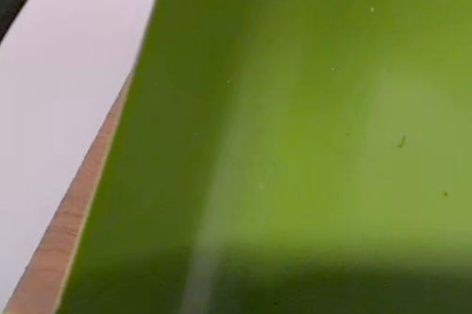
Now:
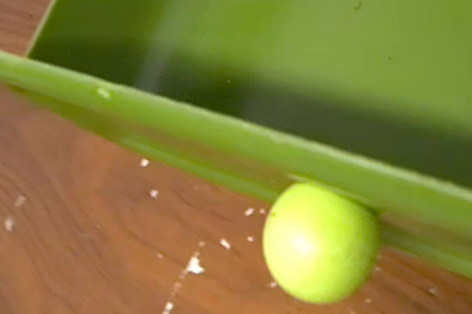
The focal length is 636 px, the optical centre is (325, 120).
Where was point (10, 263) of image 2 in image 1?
out of view
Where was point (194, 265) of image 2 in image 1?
out of view
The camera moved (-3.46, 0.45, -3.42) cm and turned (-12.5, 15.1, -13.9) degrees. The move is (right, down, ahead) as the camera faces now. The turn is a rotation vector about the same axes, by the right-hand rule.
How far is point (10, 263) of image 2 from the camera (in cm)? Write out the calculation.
Same point in image 1: out of view, so can't triangulate
Depth ≈ 30.8 cm
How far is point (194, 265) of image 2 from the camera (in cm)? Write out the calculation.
Same point in image 1: out of view, so can't triangulate
Depth ≈ 26.7 cm
